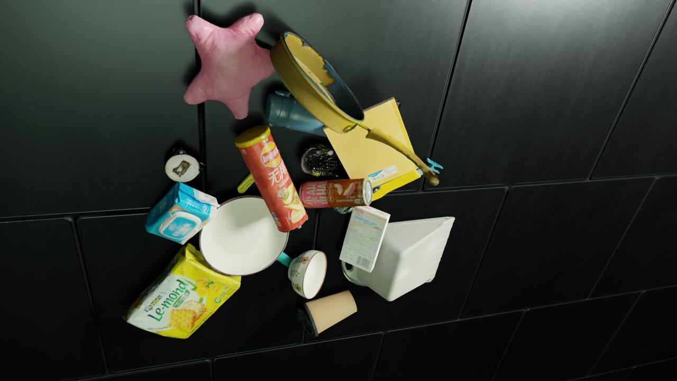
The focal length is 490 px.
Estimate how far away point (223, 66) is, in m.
0.798
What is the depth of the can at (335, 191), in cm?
101.5
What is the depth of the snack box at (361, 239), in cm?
113.7
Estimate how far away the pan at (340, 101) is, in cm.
81.3
